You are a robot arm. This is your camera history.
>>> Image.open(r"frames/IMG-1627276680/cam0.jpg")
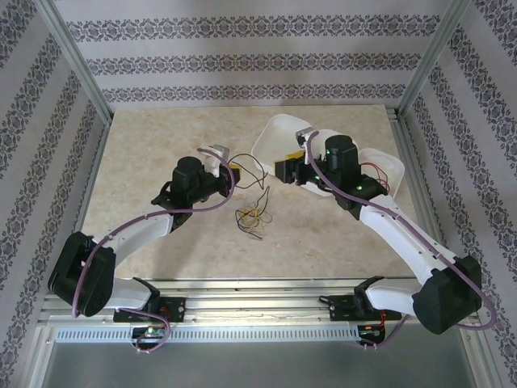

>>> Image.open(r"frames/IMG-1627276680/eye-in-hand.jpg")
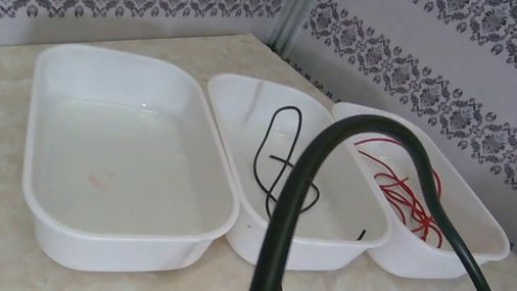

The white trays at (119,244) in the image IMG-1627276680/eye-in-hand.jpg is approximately 16.2 cm in width.
